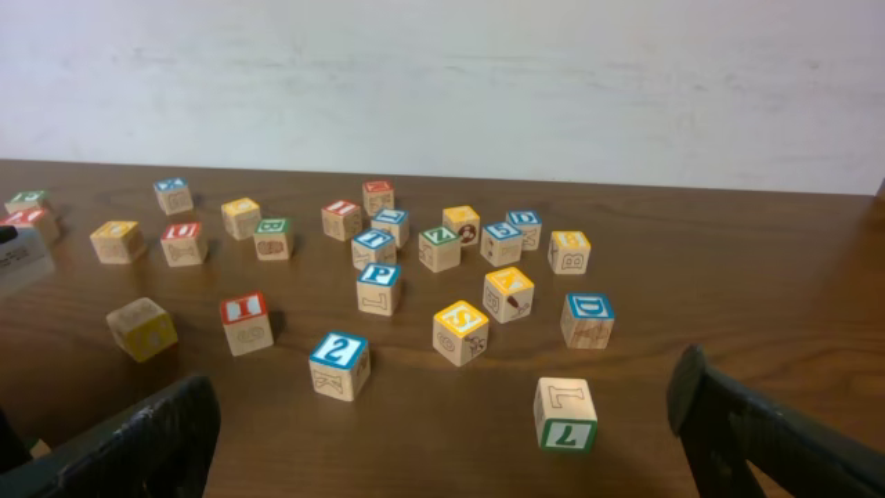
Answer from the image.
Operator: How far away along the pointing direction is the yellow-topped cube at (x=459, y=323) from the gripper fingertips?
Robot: Approximately 19.1 cm.
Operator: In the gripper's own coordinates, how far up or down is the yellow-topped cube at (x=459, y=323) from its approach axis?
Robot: Down by 10.7 cm.
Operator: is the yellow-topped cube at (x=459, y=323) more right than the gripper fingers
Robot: Yes.
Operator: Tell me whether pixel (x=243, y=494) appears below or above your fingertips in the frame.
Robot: Below.
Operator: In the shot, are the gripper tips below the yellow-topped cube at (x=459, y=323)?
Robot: Yes.
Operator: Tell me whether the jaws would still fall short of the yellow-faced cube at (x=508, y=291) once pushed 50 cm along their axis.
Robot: No.
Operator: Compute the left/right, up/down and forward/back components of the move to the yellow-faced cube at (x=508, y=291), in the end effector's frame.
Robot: Right by 5.2 cm / down by 10.3 cm / forward by 22.9 cm.
